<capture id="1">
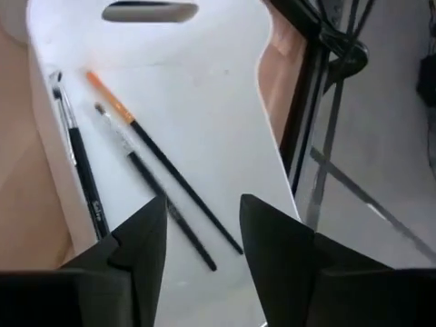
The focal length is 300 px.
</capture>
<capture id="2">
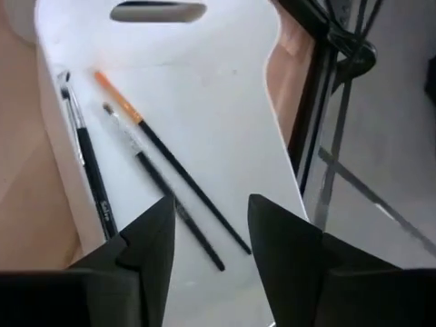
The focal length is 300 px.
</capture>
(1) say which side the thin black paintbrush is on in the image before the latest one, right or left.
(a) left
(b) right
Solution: a
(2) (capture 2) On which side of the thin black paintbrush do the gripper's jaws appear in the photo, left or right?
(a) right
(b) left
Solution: a
